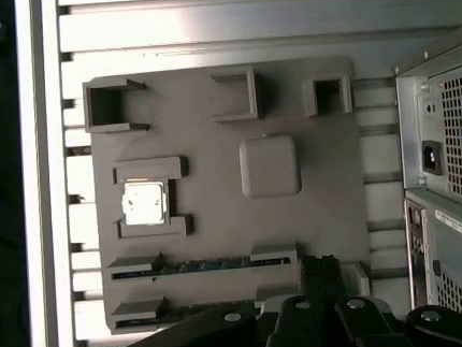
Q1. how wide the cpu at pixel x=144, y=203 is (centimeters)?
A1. Around 3.5 cm.

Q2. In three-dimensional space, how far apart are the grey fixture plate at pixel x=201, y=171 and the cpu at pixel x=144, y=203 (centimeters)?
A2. Around 5.0 cm.

